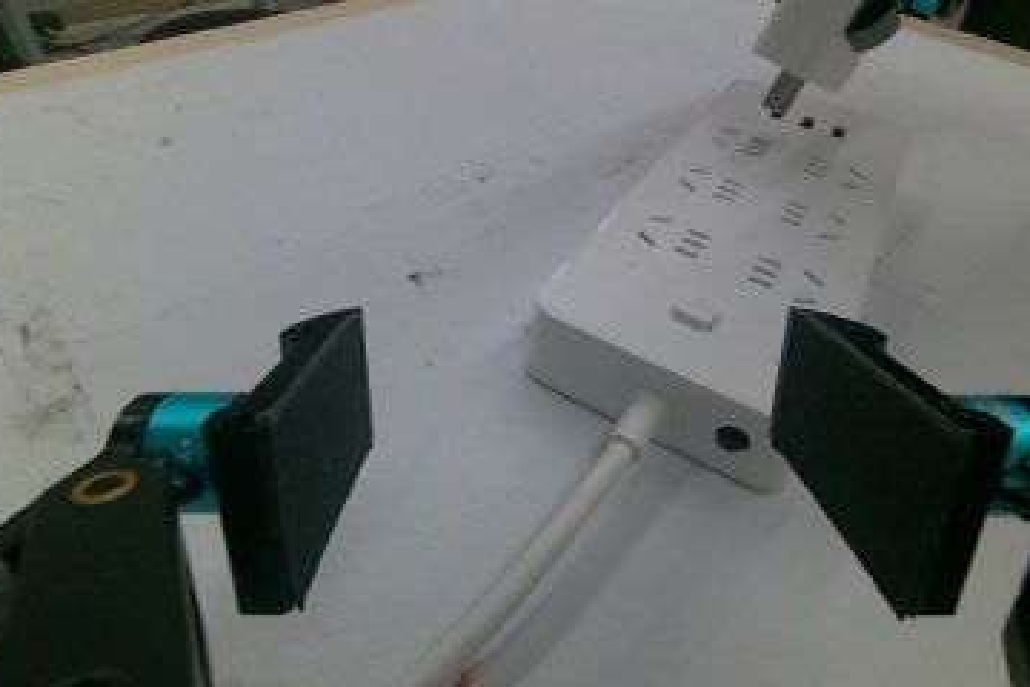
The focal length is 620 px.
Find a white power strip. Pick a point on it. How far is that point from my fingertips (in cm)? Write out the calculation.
Where the fingertips would meet: at (571, 384), depth ≈ 11.4 cm
White power strip: at (739, 239), depth ≈ 21.4 cm
Ahead = object depth - fingertip depth = 21.4 - 11.4 = 10.0 cm
Right of the fingertips ≈ 6.7 cm
Down from the fingertips ≈ -4.4 cm
Total distance = √(ahead² + right² + down²) = √(10.0² + 6.7² + (-4.4)²) = 12.8 cm
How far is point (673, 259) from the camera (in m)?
0.202
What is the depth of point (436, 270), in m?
0.236
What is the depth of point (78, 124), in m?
0.293
